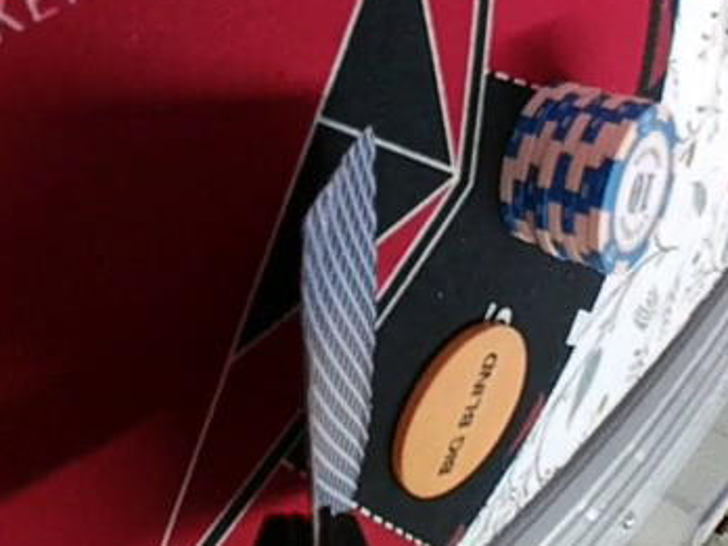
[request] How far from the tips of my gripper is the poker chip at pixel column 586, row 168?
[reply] 0.089 m
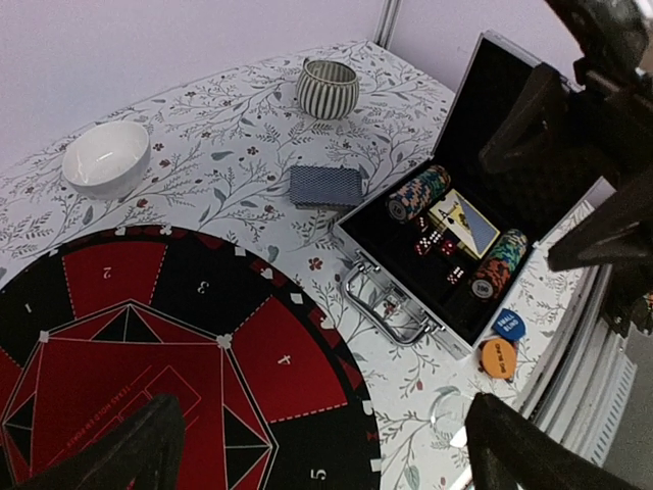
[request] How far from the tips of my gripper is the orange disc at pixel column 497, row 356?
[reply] 0.323 m
